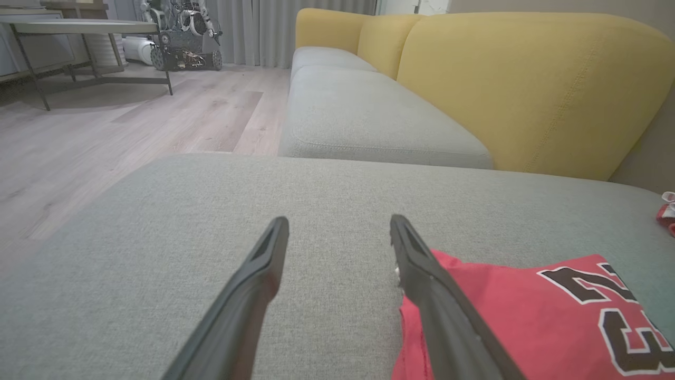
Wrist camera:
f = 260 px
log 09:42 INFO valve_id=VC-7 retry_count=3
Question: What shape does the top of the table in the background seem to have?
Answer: Its top looks rounded, like a circle seen from a low angle.

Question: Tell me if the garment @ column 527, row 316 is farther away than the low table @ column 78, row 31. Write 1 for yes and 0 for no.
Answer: 0

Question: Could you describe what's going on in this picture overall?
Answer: A dark two-fingered gripper reaches over a grey couch seat, with a red piece of fabric bearing black and white characters lying at the lower right. A yellow backrest runs along the couch behind it. In the background there is a pale wood-look floor, a table with thin dark legs, a grey curtain and some robotic-looking equipment.

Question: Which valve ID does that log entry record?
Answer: It's VC-7

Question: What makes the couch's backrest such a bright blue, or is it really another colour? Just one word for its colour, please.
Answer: Yellow

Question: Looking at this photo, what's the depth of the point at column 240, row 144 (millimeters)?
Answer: 1318 mm.

